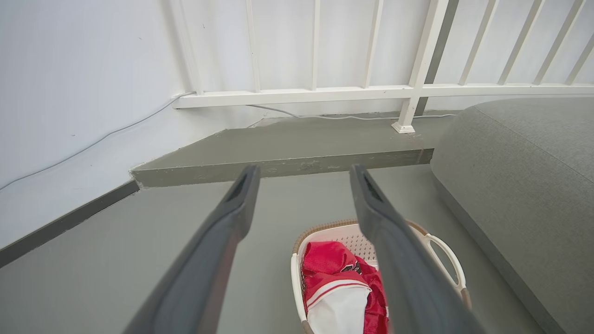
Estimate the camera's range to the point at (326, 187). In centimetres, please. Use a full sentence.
The point at (326, 187) lies at roughly 76.8cm from the camera.
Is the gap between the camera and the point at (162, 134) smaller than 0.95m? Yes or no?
Yes.
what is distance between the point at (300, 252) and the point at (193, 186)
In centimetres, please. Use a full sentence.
A straight line from the point at (300, 252) to the point at (193, 186) would be 49.3cm long.
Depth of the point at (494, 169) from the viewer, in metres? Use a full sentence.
Seen from the camera, the point at (494, 169) lies at a depth of 0.466m.
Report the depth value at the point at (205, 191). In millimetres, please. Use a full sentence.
In camera coordinates, the point at (205, 191) has a depth of 755mm.
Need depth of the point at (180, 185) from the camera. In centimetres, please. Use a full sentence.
The z-distance from the camera to the point at (180, 185) is 77.3cm.
